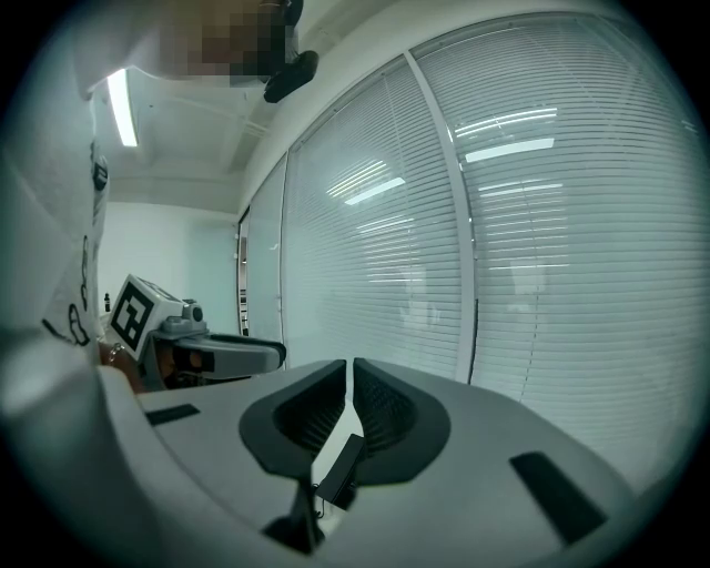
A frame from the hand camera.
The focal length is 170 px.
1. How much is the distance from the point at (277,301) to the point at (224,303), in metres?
about 2.044 metres
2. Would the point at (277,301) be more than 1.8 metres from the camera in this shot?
no
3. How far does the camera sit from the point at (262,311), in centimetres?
about 137.7 centimetres
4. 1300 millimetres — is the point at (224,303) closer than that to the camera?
no
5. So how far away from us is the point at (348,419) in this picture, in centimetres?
about 51.6 centimetres
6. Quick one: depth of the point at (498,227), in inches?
about 13.0 inches
